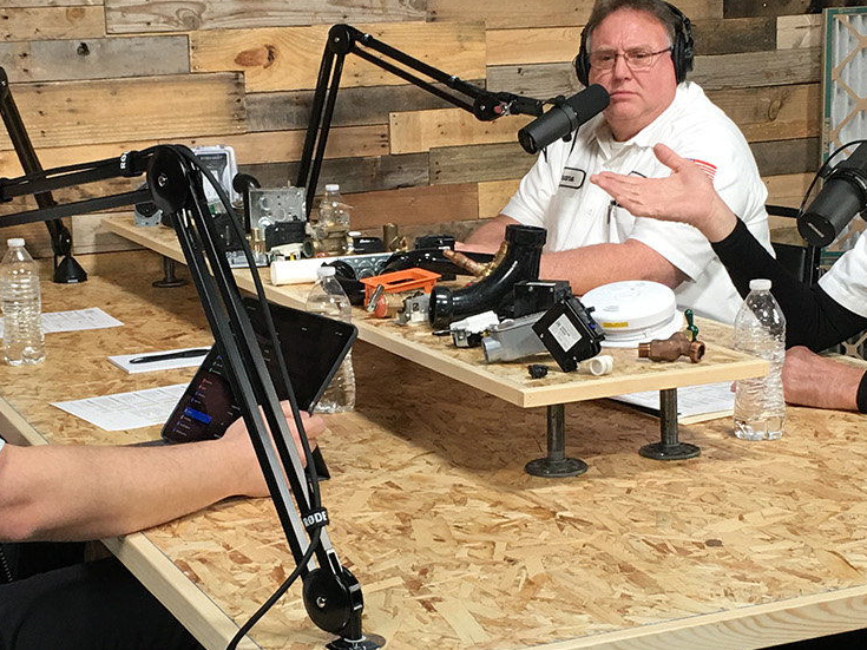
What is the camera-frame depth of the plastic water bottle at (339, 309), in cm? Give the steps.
Edge pixels: (327, 265), (334, 413)
Actual size parallel to the image plane: about 26.5 cm
Size in the image = sqrt((334 - 327)^2 + (413 - 265)^2) = 148 px
Focal length: about 1440 px
Distance = focal length * actual size / size in the image = 1440 * 26.5 / 148 = 257.8 cm
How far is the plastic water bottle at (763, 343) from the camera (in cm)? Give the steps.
Edge pixels: (759, 279), (758, 440)
Actual size parallel to the image plane: about 26.2 cm
Size in the image = sqrt((759 - 758)^2 + (440 - 279)^2) = 161 px
Distance = focal length * actual size / size in the image = 1440 * 26.2 / 161 = 234.3 cm
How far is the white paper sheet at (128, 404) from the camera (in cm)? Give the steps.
Edge pixels: (54, 406), (187, 385)
Actual size parallel to the image plane: about 23.3 cm
Size in the image = sqrt((187 - 54)^2 + (406 - 385)^2) = 135 px
Distance = focal length * actual size / size in the image = 1440 * 23.3 / 135 = 248.5 cm
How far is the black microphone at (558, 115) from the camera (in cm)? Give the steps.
Edge pixels: (521, 145), (607, 90)
Actual size parallel to the image plane: about 20.8 cm
Size in the image = sqrt((607 - 521)^2 + (145 - 90)^2) = 102 px
Distance = focal length * actual size / size in the image = 1440 * 20.8 / 102 = 293.6 cm
